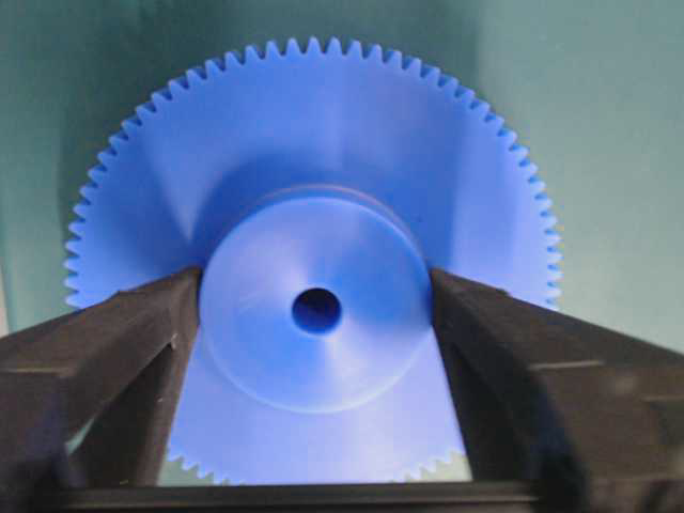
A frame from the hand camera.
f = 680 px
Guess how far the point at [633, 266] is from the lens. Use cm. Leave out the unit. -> 19.7
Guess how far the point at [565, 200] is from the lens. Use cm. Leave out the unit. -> 19.0
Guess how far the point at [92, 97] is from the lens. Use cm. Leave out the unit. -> 17.7
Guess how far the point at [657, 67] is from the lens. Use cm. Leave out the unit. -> 18.0
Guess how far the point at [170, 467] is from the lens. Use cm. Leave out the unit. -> 21.1
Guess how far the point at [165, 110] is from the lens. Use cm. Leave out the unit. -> 17.3
